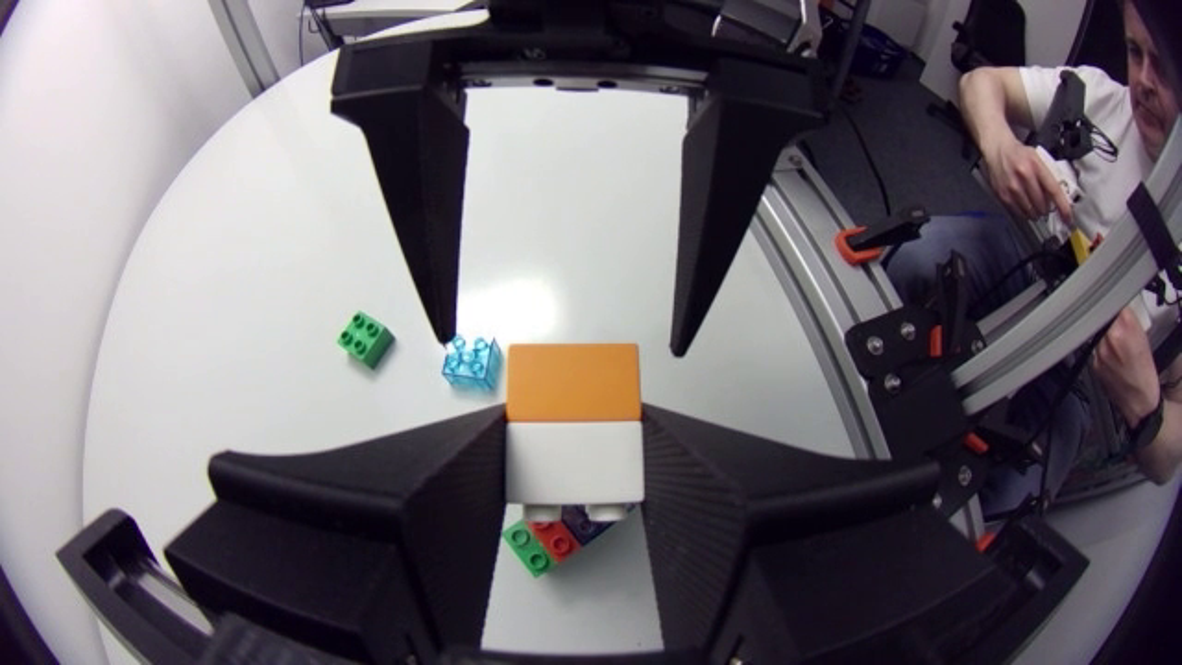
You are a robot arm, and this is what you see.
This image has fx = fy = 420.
**Question:** Tell me how wide the orange brick seen at (573, 379) is.
**Answer:** 0.018 m

**Question:** What's the as-the-crow-flies distance from the orange brick seen at (573, 379) to the small green plastic duplo brick seen at (366, 340)?
**Answer:** 0.239 m

**Question:** Give the true size of the orange brick seen at (573, 379) along its longest axis.
**Answer:** 0.030 m

**Question:** What's nearer the camera in this picture, the orange brick seen at (573, 379) or the small green plastic duplo brick seen at (366, 340)?
**Answer:** The orange brick

